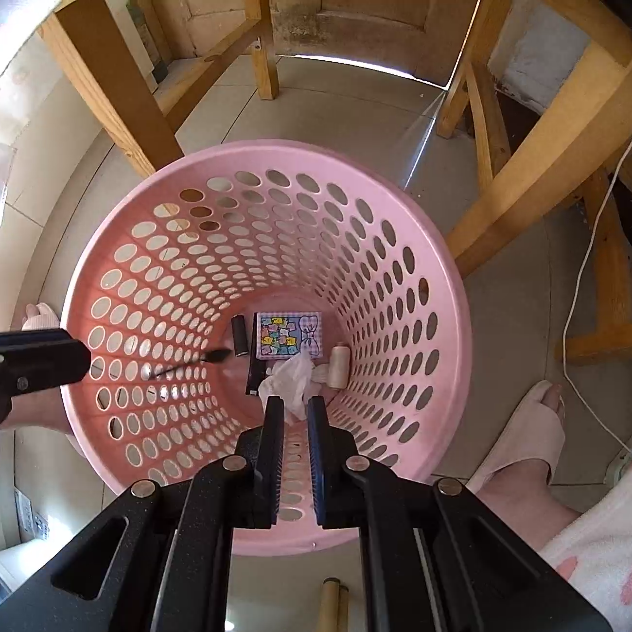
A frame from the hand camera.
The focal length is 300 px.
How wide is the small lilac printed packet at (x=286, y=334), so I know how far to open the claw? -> The small lilac printed packet at (x=286, y=334) has a width of 5.0 centimetres.
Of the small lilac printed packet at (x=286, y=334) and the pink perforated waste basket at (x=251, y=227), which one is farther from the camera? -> Seen from the camera, of the pink perforated waste basket at (x=251, y=227) and the small lilac printed packet at (x=286, y=334) the further one is the small lilac printed packet.
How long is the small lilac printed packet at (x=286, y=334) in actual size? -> Judging from the image, the small lilac printed packet at (x=286, y=334) is about 7.1 centimetres long.
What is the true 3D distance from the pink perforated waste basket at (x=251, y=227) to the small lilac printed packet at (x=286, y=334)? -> The estimated distance from the small lilac printed packet at (x=286, y=334) to the pink perforated waste basket at (x=251, y=227) is 13.2 centimetres.
